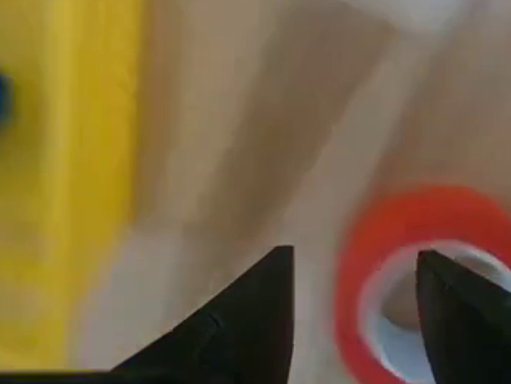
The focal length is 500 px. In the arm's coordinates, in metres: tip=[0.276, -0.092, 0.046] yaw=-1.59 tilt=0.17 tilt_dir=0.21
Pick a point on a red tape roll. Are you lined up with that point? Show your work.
Red tape roll: pixel (441, 218)
Where the gripper would land: (351, 220)
Offset right in the image: about 0.024 m
Offset up in the image: about 0.004 m
Image right, in the arm's axes = (cos(yaw), sin(yaw)) = (cos(-1.59), sin(-1.59)) = (-0.019, -1.000)
Image up, in the arm's axes = (-sin(yaw), cos(yaw)) = (1.000, -0.019)
Move = offset right * image right + offset up * image up = 0.024 * (-0.019, -1.000) + 0.004 * (1.000, -0.019) = (0.004, -0.024) m
Goal = tip + move = (0.276, -0.092) + (0.004, -0.024) = (0.280, -0.116) m
Length of the move = sqrt(0.004^2 + (-0.024)^2) = 0.024 m
Lined up (within 0.02 m)? 0.024 >= 0.02, so no
